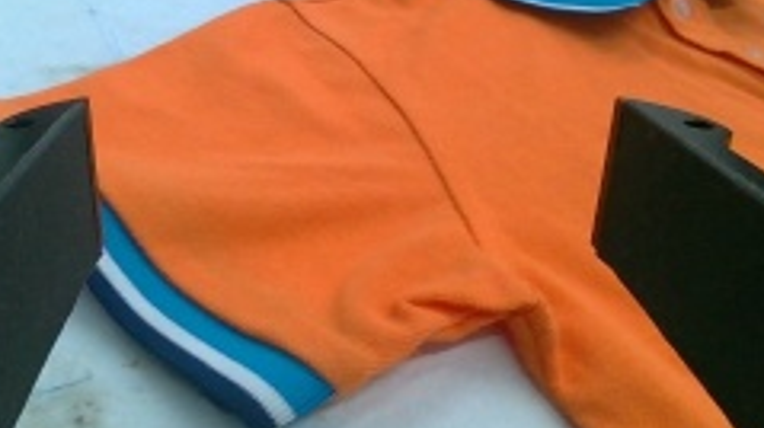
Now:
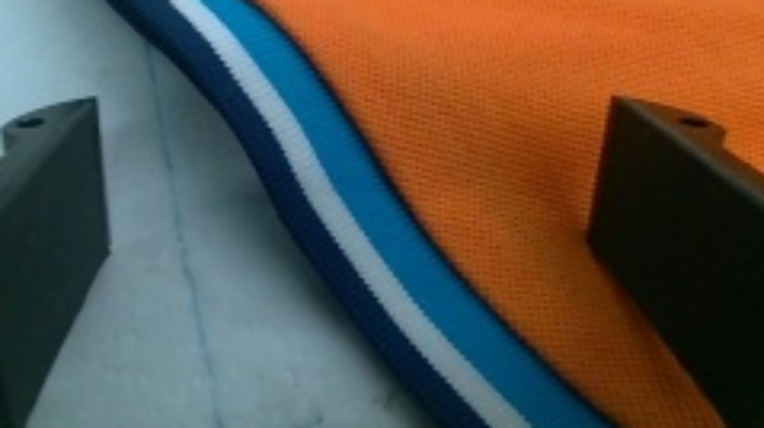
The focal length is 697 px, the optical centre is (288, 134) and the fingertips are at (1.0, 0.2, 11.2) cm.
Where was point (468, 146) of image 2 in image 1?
[184, 224]
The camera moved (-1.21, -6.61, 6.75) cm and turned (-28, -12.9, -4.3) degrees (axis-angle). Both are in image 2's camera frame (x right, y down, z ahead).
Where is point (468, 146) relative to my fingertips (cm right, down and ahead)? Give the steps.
Match in image 1: (184, 224)
Lens distortion: small
Corrected for the turn = (184, 224) rotated by (28, 12.9, 4.3) degrees = (350, -132)
Disparity in y = -132 − 146 = -278 px
Pixels from centre = -132 − 134 = -266 px
Depth = (focal length × move down − pixels from centre × move ahead) ÷ disparity = (697 × (-6.61) − (-266) × 6.75) ÷ (-278) = (-4607.17 − (-1795.5)) ÷ (-278) = -2811.67 ÷ (-278) = 10.1 cm
Right of the camera = (x − centre x) × depth ÷ focal length = (468 − 288) × 10.1 ÷ 697 = 2.6 cm
Down from the camera = (y − centre y) × depth ÷ focal length = (146 − 134) × 10.1 ÷ 697 = 0.2 cm
Offset = (right, down, depth) − fingertips = (2.6, 0.2, 10.1) − (1.0, 0.2, 11.2) = (1.6, 0.0, -1.1) cm
Between the fingers? yes
